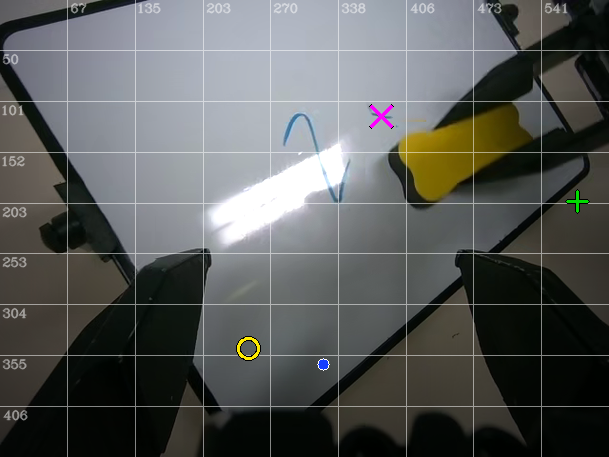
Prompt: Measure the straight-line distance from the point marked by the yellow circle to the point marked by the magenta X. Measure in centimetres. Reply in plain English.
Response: Straight-line distance, the point marked by the yellow circle to the point marked by the magenta X: 13.6 centimetres.

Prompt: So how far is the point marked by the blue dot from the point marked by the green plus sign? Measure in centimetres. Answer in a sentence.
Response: The Euclidean distance from the point marked by the blue dot to the point marked by the green plus sign measures 19.8 centimetres.

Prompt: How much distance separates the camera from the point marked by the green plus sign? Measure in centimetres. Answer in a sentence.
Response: The point marked by the green plus sign sits 23.7 centimetres from the camera.

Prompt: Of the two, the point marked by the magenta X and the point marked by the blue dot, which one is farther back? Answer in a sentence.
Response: Of the point marked by the magenta X and the point marked by the blue dot, the one with the larger depth is the point marked by the magenta X.

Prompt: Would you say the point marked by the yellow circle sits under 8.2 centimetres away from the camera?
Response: no

